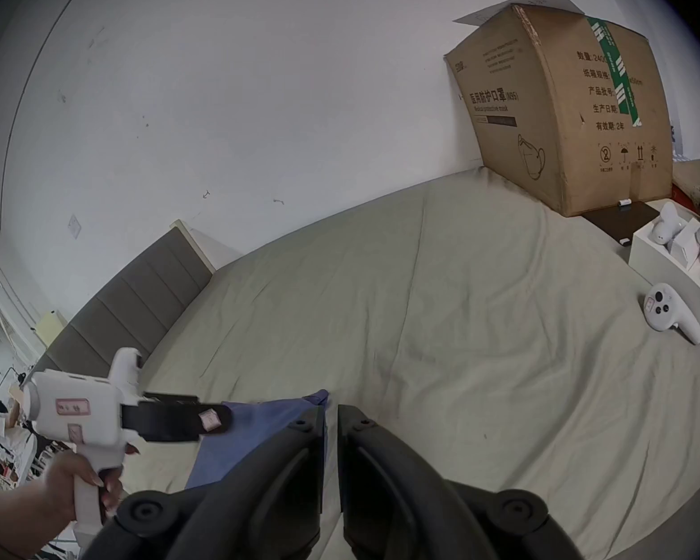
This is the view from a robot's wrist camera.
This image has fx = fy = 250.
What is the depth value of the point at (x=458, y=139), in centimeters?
Roughly 91.6 centimeters
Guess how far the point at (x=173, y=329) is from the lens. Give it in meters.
Roughly 0.900 meters
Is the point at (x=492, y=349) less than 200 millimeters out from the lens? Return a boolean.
False
